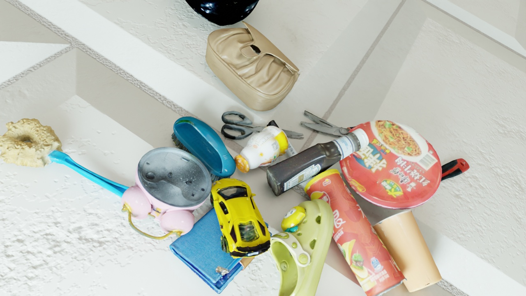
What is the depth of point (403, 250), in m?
0.61
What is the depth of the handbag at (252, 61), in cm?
80.3
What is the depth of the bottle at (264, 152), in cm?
69.5
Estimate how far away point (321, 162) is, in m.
0.66
